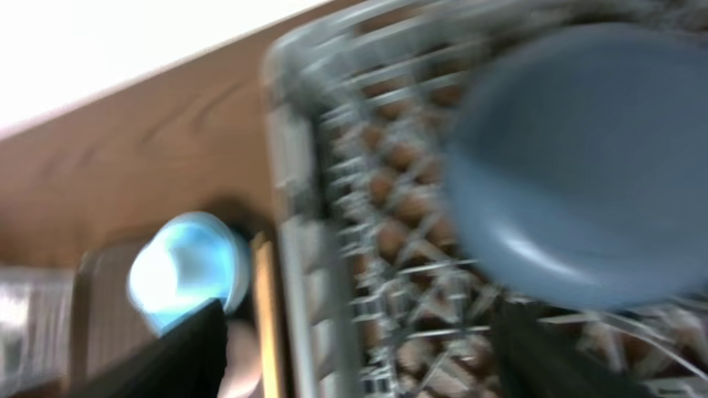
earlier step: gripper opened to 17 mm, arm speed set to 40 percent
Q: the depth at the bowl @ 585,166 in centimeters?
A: 21.5
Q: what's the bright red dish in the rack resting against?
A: the dish in the rack is blue, not red
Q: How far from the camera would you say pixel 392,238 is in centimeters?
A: 33.9
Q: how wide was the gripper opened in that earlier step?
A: 17 mm
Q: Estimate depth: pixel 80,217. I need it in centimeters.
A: 50.5
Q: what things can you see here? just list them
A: grey rack, blue dish, light blue round item, yellow stick-like item, brown surface, dark gripper tips
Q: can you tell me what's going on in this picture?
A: it's a blurry close-up from a gripper's camera, looking down at a grey lattice-bottomed rack with a blue dish in it, beside some smaller items on a brown surface.
